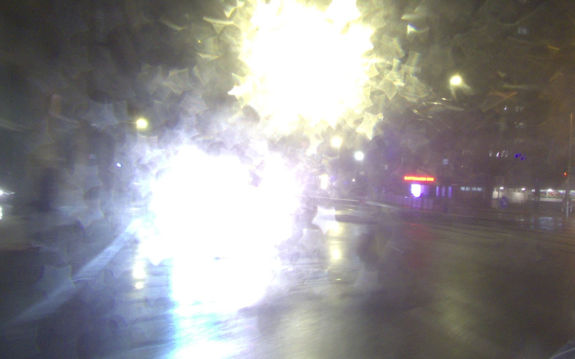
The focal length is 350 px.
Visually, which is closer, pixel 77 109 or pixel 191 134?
pixel 77 109

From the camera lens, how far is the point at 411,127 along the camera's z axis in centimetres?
5916

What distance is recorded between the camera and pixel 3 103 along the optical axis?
7.97 meters

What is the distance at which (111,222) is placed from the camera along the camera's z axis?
12.3m

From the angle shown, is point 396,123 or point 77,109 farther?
point 396,123

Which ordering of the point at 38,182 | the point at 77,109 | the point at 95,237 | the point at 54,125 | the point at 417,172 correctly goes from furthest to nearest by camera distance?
the point at 417,172 > the point at 77,109 > the point at 54,125 > the point at 95,237 > the point at 38,182

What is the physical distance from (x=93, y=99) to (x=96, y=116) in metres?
2.51

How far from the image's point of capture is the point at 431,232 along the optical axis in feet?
39.5

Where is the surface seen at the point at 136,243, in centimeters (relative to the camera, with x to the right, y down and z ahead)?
(-398, 163, 917)

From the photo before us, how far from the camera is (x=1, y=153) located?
9.07 metres

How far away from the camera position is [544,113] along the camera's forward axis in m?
45.5

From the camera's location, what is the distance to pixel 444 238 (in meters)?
10.6

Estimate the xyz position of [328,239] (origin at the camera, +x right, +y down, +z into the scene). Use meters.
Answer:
(1.16, 1.63, 10.00)

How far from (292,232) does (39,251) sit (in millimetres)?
6708

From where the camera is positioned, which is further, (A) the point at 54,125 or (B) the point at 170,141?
(B) the point at 170,141

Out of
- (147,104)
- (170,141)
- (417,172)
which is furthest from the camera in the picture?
(417,172)

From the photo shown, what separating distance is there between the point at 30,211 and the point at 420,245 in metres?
9.03

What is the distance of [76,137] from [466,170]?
61462 millimetres

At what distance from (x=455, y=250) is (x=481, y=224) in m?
8.37

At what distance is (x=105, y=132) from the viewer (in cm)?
1814

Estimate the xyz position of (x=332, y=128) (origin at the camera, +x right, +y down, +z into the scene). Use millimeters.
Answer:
(7654, -8442, 61182)

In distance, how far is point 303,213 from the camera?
18296 millimetres

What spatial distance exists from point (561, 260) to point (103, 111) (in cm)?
1670
